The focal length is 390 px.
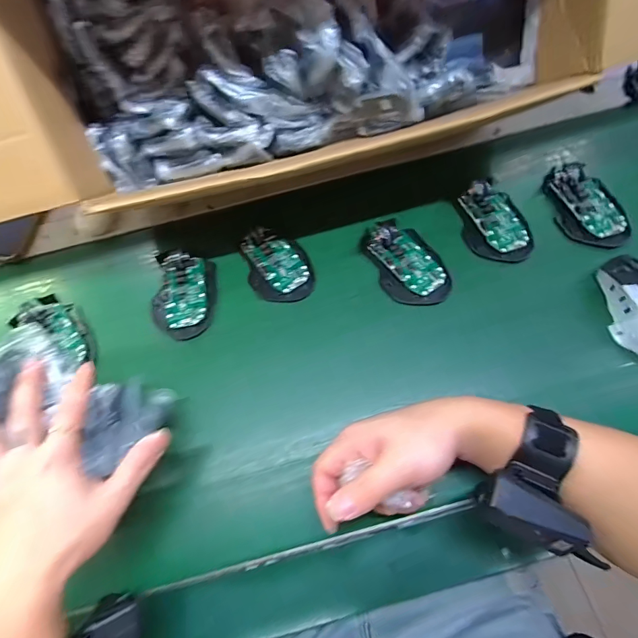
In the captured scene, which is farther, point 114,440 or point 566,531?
point 114,440

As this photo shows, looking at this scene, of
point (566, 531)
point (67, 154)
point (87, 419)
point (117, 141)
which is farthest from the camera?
point (117, 141)

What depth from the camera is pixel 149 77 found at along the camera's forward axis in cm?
39.2

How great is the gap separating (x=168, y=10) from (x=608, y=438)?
0.528m

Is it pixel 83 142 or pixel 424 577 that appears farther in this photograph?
pixel 83 142

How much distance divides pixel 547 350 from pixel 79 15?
59.5cm

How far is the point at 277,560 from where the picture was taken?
34.1 cm

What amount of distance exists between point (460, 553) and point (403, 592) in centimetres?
5.8

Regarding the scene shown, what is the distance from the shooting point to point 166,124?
401 millimetres

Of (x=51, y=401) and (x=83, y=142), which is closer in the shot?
(x=51, y=401)

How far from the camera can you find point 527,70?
17.56 inches

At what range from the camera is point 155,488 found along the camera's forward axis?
394 mm

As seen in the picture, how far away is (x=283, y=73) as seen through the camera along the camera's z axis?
393 mm

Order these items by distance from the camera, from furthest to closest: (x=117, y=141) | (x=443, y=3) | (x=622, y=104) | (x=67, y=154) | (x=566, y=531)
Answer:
1. (x=622, y=104)
2. (x=443, y=3)
3. (x=117, y=141)
4. (x=67, y=154)
5. (x=566, y=531)

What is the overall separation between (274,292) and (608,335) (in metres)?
0.351

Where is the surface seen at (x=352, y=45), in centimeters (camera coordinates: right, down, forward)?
(3.2, -27.1, 38.8)

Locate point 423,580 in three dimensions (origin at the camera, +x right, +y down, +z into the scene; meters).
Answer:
(0.087, 0.218, 0.329)

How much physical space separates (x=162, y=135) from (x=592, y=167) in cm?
58.3

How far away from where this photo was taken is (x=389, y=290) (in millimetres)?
442

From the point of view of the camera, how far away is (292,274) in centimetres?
44.5

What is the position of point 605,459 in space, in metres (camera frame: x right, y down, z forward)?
(0.205, 0.100, 0.286)

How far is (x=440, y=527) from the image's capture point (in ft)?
1.087

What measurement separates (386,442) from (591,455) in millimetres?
148
